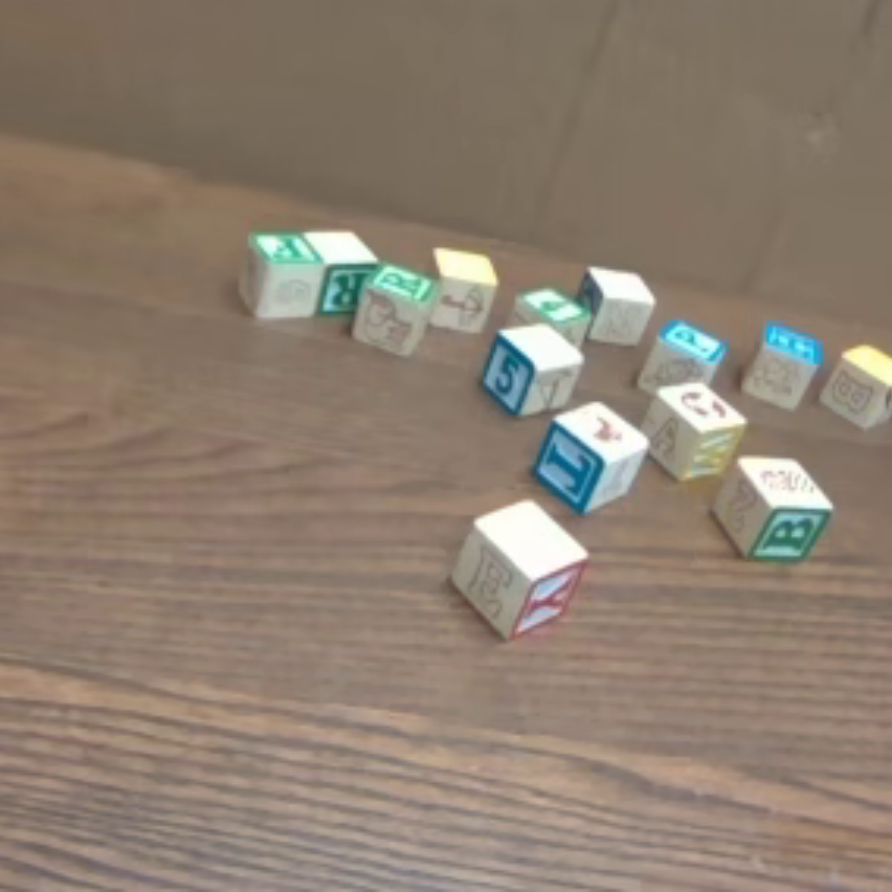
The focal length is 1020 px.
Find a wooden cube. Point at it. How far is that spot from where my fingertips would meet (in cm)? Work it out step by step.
Where the fingertips would meet: at (382, 690), depth ≈ 9.5 cm
Wooden cube: at (595, 447), depth ≈ 40.8 cm
Forward = object depth - fingertip depth = 40.8 - 9.5 = 31.3 cm
Right of the fingertips ≈ 8.2 cm
Down from the fingertips ≈ 1.3 cm
Total distance = sqrt(forward^2 + right^2 + down^2) = sqrt(31.3^2 + 8.2^2 + 1.3^2) = 32.4 cm
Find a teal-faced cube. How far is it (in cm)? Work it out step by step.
Pixel: (400, 293)
Opposite edges: (382, 346), (407, 271)
Size in pixels = sqrt((407 - 382)^2 + (346 - 271)^2) = 79 px
Actual size ≈ 3.7 cm
Depth = focal length * actual size / size in pixels = 1020 * 3.7 / 79 = 47.8 cm
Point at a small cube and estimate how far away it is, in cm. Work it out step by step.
Pixel: (519, 573)
Opposite edges: (474, 524), (560, 611)
Size in pixels = sqrt((560 - 474)^2 + (611 - 524)^2) = 122 px
Actual size ≈ 4.2 cm
Depth = focal length * actual size / size in pixels = 1020 * 4.2 / 122 = 35.1 cm
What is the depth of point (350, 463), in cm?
41.1
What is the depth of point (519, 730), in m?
0.315
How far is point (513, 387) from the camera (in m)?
0.467
